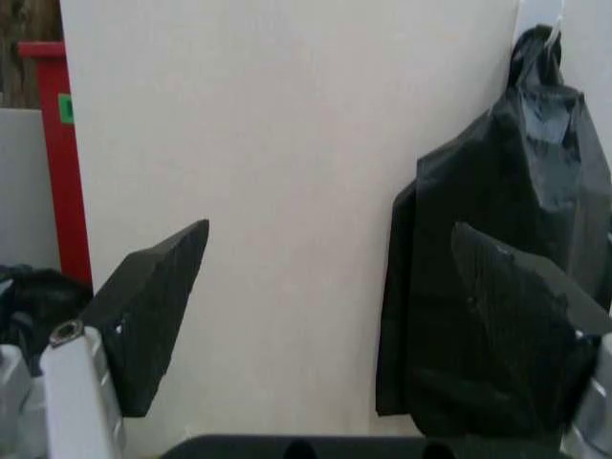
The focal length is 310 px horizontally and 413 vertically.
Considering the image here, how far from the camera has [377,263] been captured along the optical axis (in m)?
0.461

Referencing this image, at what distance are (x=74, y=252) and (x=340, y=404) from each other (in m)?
0.564

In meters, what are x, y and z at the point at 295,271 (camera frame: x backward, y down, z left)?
(-0.470, 0.045, 0.013)

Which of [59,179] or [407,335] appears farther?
[59,179]

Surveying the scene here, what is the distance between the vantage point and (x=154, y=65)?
414 millimetres

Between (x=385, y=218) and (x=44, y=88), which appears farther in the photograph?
(x=44, y=88)

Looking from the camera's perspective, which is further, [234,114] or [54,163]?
[54,163]

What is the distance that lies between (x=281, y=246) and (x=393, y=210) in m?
0.165

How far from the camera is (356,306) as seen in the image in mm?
477

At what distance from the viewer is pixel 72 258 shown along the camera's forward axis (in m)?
0.620

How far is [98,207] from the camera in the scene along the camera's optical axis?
0.460 m

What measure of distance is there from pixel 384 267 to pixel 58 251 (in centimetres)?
64.1

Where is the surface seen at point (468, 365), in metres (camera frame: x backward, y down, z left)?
(-0.424, 0.139, -0.227)

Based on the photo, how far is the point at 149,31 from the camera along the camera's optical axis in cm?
40.4

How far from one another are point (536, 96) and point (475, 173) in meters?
0.095

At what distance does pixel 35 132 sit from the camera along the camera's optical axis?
64.3 cm

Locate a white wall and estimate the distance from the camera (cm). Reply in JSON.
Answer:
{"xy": [288, 172], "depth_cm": 43.8}

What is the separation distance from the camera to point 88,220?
466 millimetres
